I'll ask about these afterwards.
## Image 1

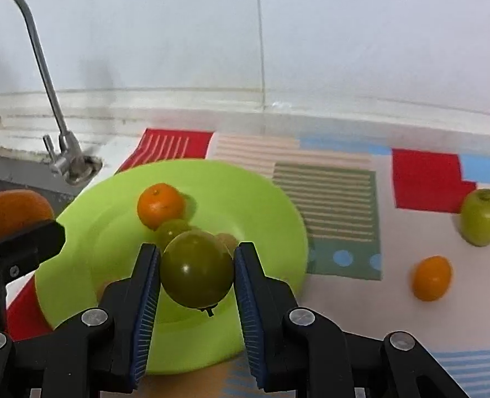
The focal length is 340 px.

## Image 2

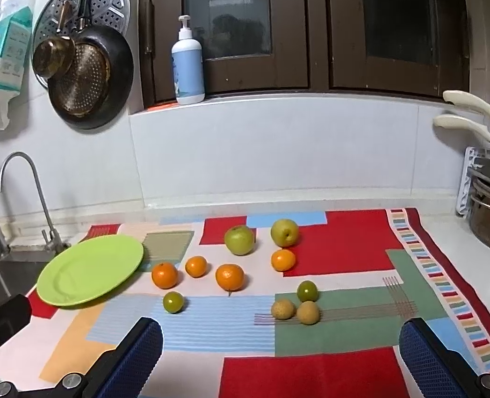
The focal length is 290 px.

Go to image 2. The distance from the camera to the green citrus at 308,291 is 34 cm.
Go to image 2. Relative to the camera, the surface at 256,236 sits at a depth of 53 cm.
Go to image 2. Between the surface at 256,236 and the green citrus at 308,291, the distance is 20 cm.
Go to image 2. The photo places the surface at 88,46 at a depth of 45 cm.
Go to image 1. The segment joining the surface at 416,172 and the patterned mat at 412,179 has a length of 1 cm.
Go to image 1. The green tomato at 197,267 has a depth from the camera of 11 cm.
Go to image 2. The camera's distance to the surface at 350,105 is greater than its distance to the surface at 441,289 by 18 cm.
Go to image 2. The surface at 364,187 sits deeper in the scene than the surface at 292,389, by 33 cm.
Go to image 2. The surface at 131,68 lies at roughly 51 cm from the camera.
